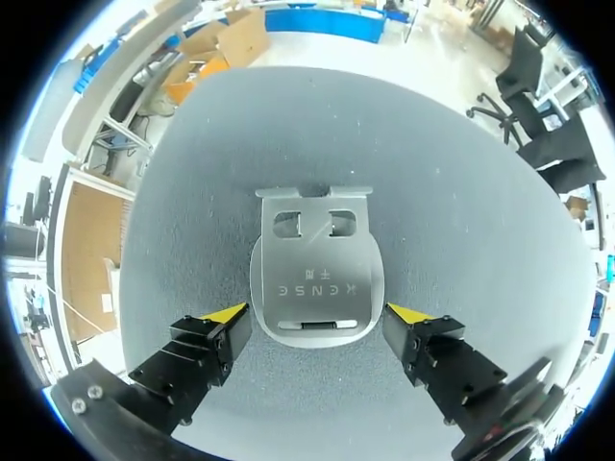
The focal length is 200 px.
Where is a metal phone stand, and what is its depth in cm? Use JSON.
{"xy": [314, 259], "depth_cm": 10.7}
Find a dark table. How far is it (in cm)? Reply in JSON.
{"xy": [461, 220], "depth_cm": 12.9}
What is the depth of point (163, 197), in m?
0.132
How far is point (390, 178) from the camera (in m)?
0.132
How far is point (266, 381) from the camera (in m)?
0.118
